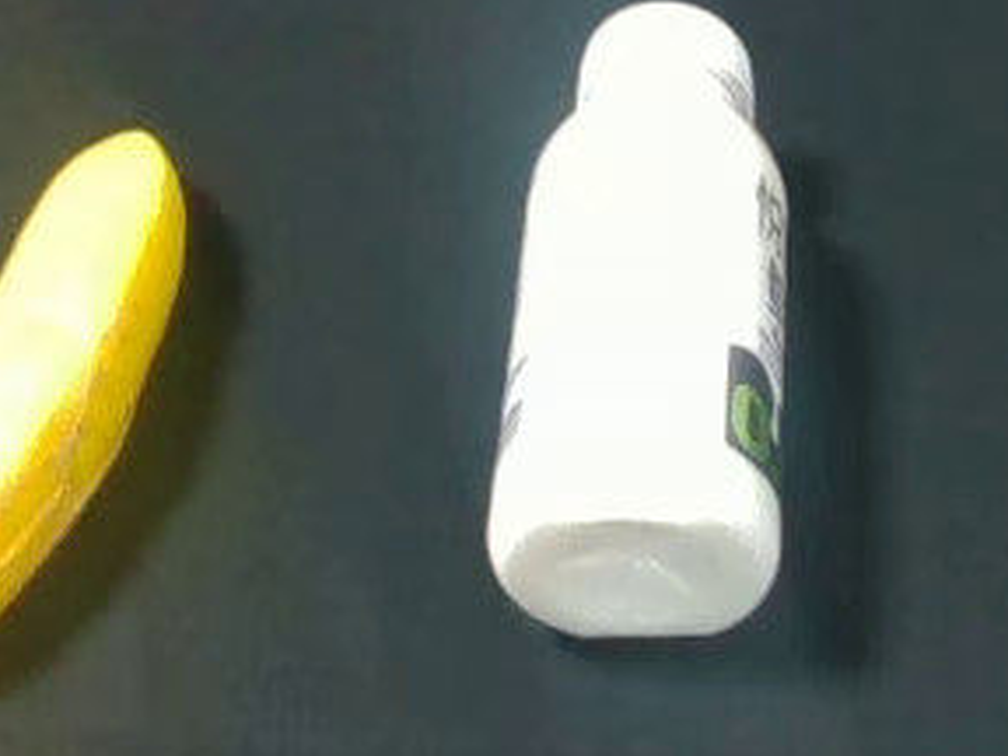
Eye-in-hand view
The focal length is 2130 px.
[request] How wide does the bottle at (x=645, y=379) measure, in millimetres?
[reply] 56 mm or so.
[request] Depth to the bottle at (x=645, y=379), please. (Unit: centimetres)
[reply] It's about 42.1 cm away.
